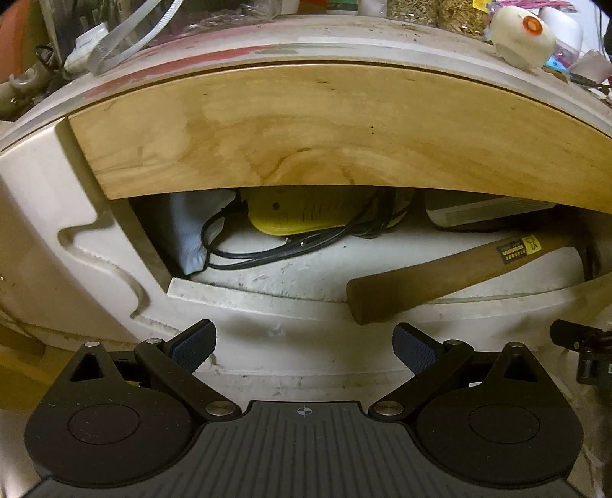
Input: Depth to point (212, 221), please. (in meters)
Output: 0.200 meters.
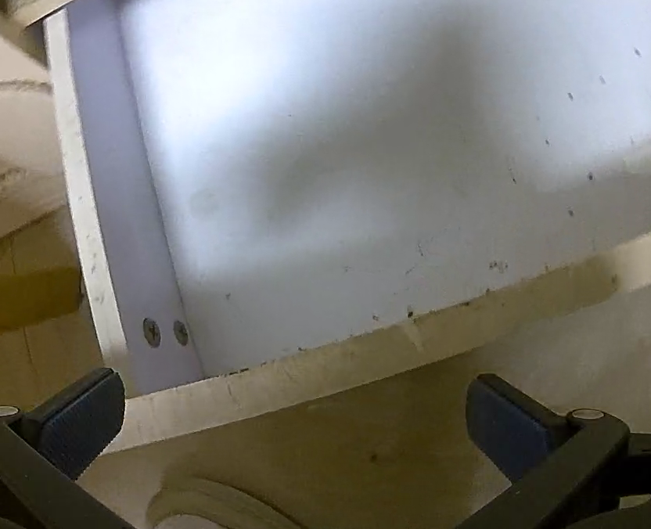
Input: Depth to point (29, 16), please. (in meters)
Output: 0.234 meters.
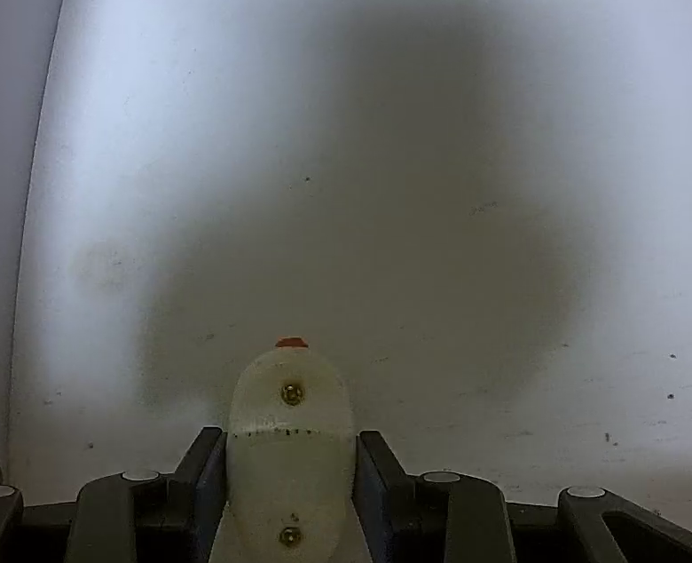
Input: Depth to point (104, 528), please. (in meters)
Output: 0.082 meters.
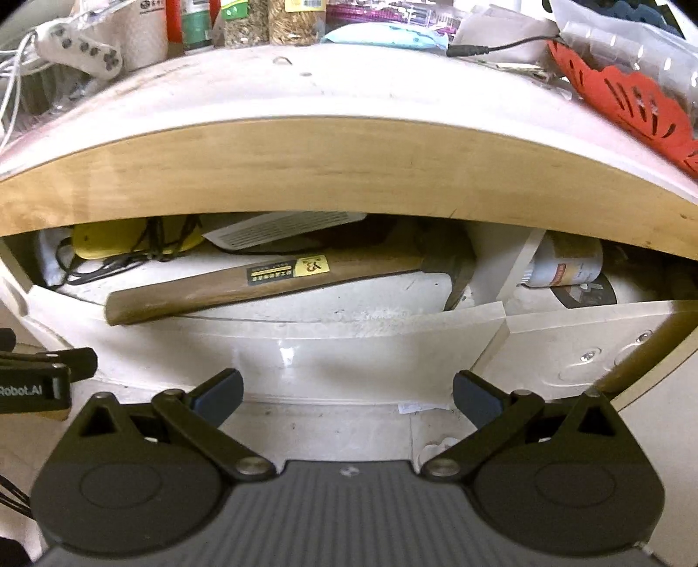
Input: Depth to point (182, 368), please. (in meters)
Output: 0.289 meters.
